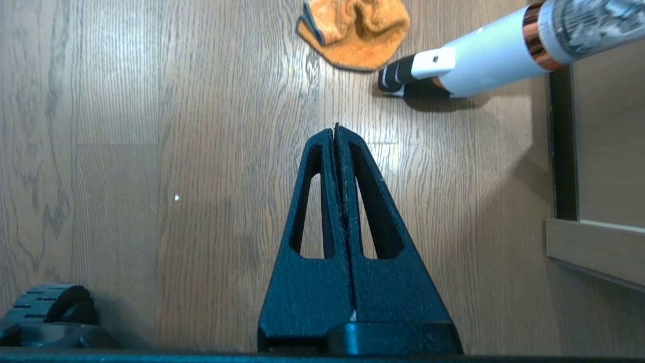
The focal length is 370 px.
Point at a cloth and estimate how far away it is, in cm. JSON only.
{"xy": [358, 21], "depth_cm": 58.3}
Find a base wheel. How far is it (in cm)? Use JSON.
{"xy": [48, 303], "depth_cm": 46.2}
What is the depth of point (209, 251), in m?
0.57
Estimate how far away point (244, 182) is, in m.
0.58
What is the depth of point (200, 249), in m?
0.57
